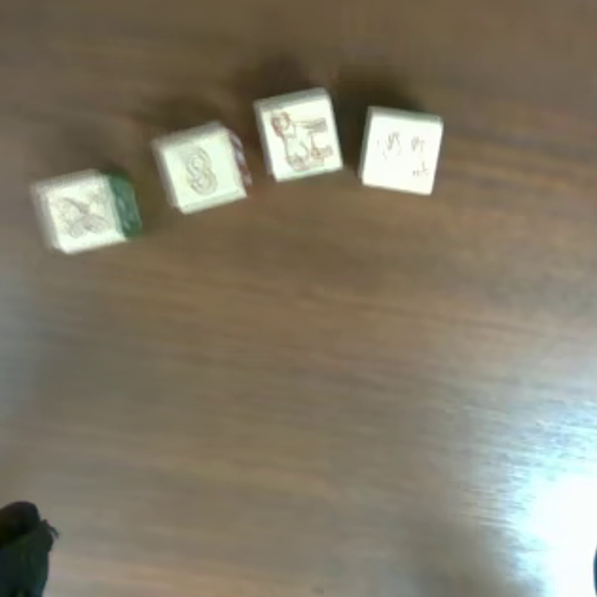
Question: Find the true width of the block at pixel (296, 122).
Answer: 3.1 cm

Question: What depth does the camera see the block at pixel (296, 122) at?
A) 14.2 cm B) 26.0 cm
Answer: B)

